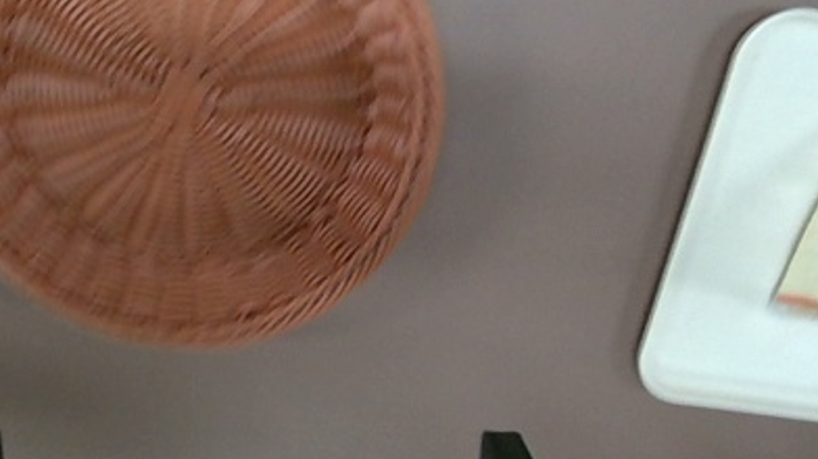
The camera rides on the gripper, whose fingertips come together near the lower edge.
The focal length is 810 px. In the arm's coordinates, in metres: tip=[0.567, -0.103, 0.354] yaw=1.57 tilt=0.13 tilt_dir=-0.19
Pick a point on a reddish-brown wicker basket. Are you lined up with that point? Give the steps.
Reddish-brown wicker basket: at (174, 80)
Where the gripper would land: (297, 110)
Offset right in the image ≈ -0.074 m
Offset up in the image ≈ 0.018 m
Image right, in the arm's axes = (cos(yaw), sin(yaw)) = (cos(1.57), sin(1.57)) = (0.001, 1.000)
Image up, in the arm's axes = (-sin(yaw), cos(yaw)) = (-1.000, 0.001)
Move = offset right * image right + offset up * image up = -0.074 * (0.001, 1.000) + 0.018 * (-1.000, 0.001) = (-0.018, -0.074) m
New position = tip + move = (0.567, -0.103) + (-0.018, -0.074) = (0.549, -0.177) m
Distance to move = sqrt((-0.018)^2 + (-0.074)^2) = 0.076 m
Lined up (within 0.02 m)? 0.076 >= 0.02, so no
